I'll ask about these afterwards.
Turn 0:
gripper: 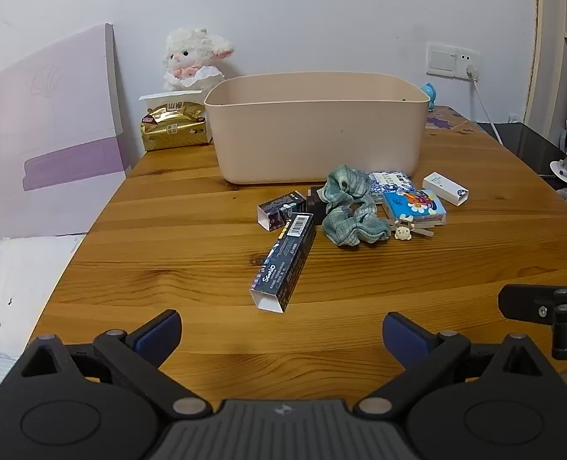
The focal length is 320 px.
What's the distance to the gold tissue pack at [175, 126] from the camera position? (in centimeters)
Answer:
54.8
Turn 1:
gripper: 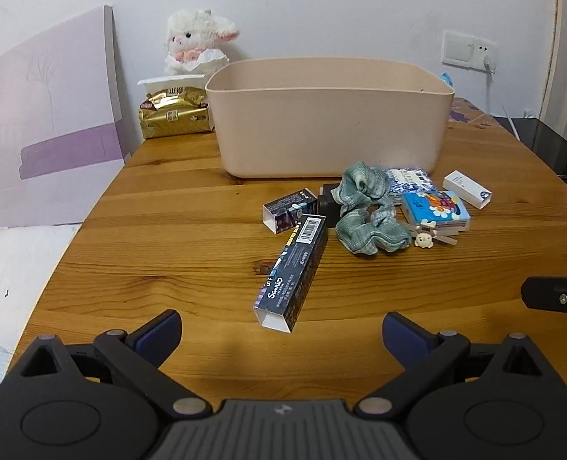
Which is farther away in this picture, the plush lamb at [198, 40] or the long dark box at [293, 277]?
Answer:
plush lamb
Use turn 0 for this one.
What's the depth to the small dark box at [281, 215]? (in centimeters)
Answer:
34.2
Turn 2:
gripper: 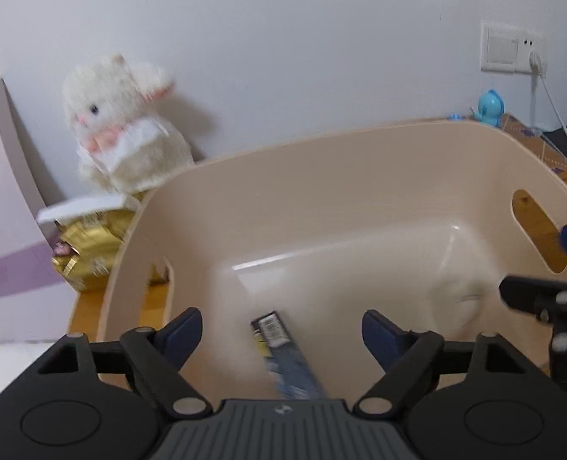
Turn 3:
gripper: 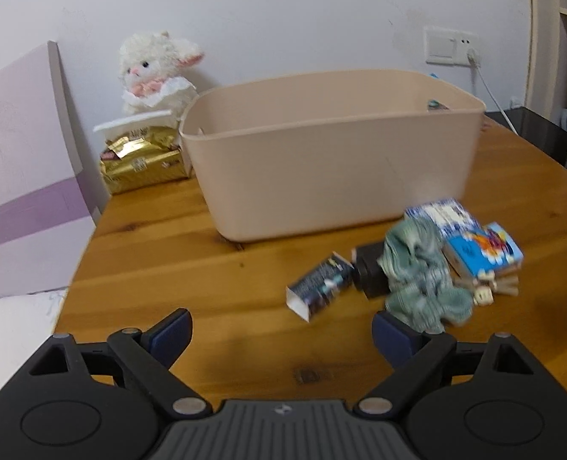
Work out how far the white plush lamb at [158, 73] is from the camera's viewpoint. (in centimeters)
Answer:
45.6
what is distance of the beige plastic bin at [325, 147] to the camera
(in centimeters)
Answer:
23.8
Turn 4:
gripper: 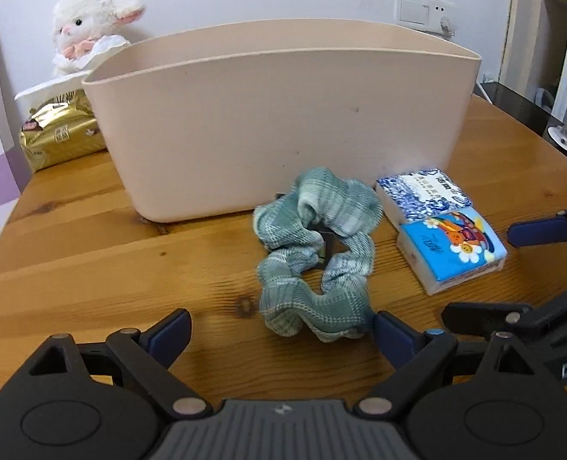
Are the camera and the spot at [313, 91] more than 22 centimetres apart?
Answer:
no
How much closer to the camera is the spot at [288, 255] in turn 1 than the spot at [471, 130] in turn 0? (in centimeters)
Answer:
34.3
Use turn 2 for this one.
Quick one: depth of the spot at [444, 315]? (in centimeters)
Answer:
23.6
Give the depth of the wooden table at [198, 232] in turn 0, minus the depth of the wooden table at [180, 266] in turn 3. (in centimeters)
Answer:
5.6
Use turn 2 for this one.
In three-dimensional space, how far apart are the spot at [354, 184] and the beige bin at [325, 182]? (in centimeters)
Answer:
2.6
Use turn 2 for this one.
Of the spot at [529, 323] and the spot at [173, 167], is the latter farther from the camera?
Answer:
yes
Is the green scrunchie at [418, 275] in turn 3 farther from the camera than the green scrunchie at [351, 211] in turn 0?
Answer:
no
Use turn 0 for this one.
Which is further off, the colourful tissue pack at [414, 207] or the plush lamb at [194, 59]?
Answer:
plush lamb
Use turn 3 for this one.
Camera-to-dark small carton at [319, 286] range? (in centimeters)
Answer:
22.9
